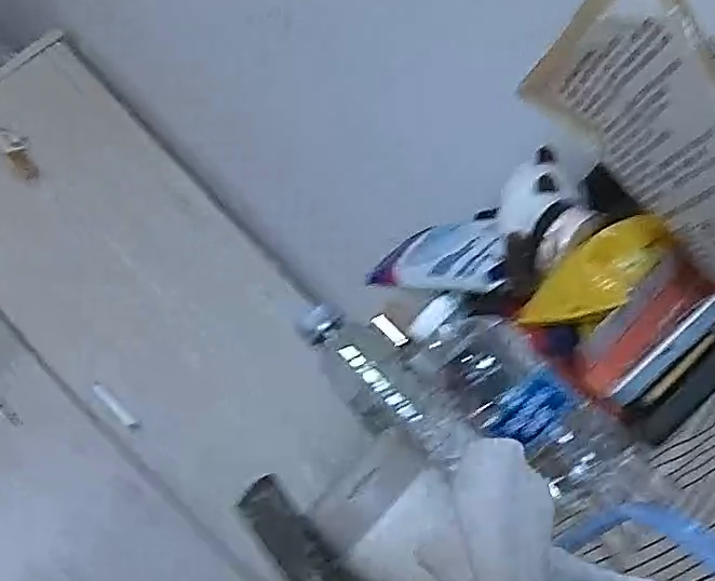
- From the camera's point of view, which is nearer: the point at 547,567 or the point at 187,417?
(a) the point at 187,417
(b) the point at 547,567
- b
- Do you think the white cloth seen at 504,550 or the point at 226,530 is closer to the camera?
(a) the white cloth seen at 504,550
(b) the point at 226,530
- a
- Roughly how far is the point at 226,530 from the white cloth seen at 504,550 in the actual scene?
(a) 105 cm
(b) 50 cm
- a
